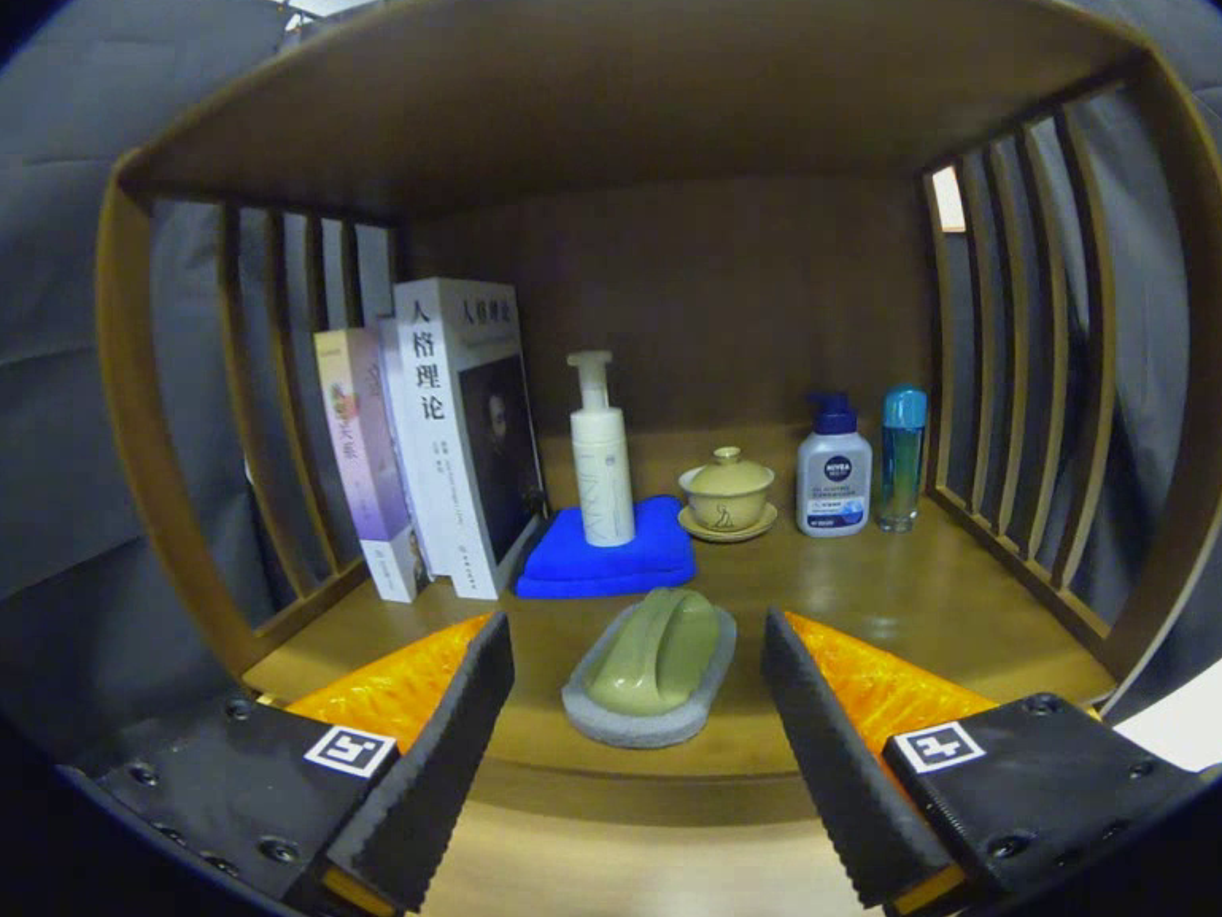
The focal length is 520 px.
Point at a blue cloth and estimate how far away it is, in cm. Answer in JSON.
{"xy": [572, 568], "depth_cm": 36.5}
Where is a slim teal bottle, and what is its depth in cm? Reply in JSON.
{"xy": [904, 417], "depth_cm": 37.6}
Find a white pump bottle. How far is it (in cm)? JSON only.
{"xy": [601, 421], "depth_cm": 39.7}
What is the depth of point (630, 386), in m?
0.491
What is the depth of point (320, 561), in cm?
34.1
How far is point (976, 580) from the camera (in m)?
0.303
